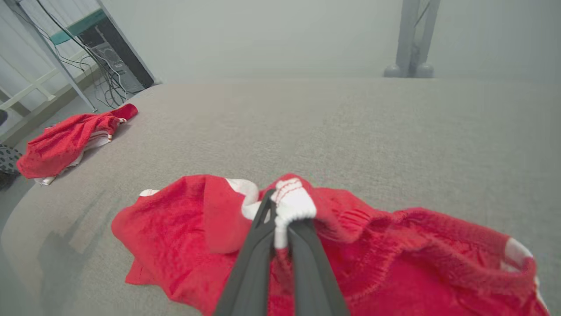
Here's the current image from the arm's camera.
Operator: Estimate depth: the surface at x=402, y=206. Report lengths in cm. A rough figure will do. Reply in plain English.
Robot: The surface at x=402, y=206 appears at a camera distance of 19 cm.
Operator: How far away from the viewer does the surface at x=67, y=120 sit (cm)? A rough figure will do. Reply in plain English.
Robot: Looking through the camera, the surface at x=67, y=120 is about 40 cm away.
Operator: What depth would a depth sensor at the camera report for the surface at x=396, y=125 (cm)? A rough figure will do. Reply in plain English.
Robot: The distance from the camera to the surface at x=396, y=125 comes out to 25 cm.
Operator: which is nearer, the surface at x=385, y=144 or the surface at x=295, y=29
Reply in plain English.
Robot: In this photo, of the surface at x=385, y=144 and the surface at x=295, y=29, the one closer to the camera is the surface at x=385, y=144.
Operator: Could you check if the surface at x=256, y=127 is closer to the camera than 45 cm? (Y/N)
Robot: Y
Operator: the depth at the surface at x=395, y=95 (cm)? A rough figure will do. Reply in plain English.
Robot: The distance from the camera to the surface at x=395, y=95 is 29 cm.
Operator: How far from the surface at x=396, y=125 is the surface at x=402, y=206 (cm)? A rough figure will do. Reply in plain English.
Robot: The distance separating the surface at x=402, y=206 and the surface at x=396, y=125 is roughly 11 cm.
